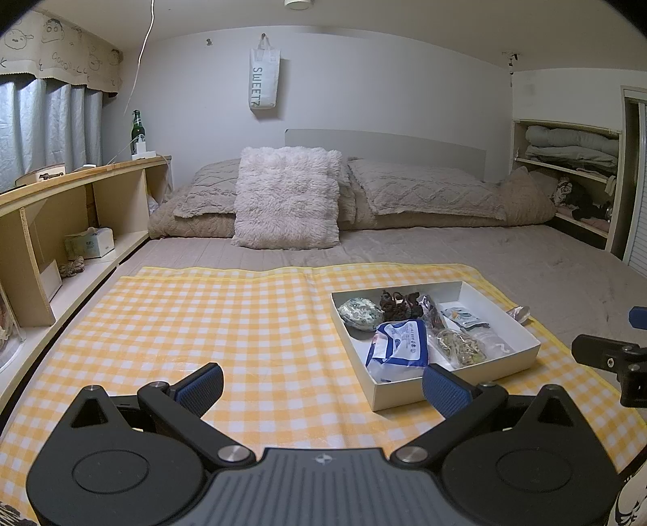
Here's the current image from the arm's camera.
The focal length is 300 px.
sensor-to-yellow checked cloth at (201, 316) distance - 58.2 centimeters.
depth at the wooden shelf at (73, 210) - 77.3 centimeters.
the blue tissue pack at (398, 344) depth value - 41.6 centimeters.
